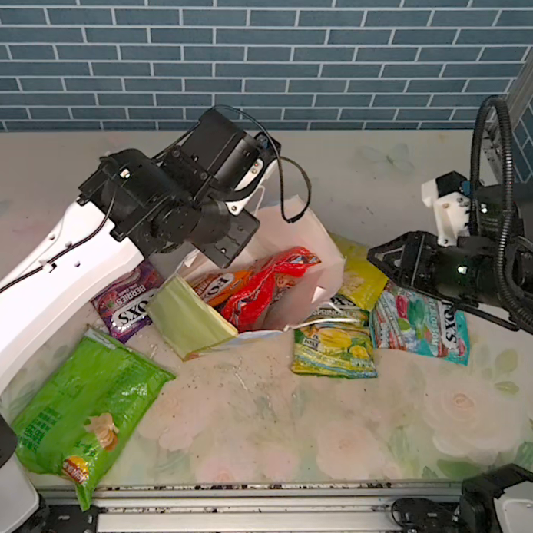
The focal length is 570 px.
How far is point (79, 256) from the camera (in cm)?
44.2
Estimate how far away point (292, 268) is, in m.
0.813
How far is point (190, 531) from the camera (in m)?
0.769
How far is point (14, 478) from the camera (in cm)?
57.3
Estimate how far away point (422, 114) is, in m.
1.239
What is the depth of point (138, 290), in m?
0.961
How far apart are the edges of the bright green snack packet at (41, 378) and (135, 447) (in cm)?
17.3
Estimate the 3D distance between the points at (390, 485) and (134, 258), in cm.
61.0
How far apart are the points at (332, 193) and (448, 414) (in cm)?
44.4
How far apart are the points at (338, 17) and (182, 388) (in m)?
0.708
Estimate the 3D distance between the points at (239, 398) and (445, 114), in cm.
77.4
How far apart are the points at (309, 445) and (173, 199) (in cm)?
55.4
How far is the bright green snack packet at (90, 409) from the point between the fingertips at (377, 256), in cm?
46.6
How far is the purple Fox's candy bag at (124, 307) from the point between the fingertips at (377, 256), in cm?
43.2
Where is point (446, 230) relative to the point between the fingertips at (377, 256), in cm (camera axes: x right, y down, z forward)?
5.6, -4.0, -8.0
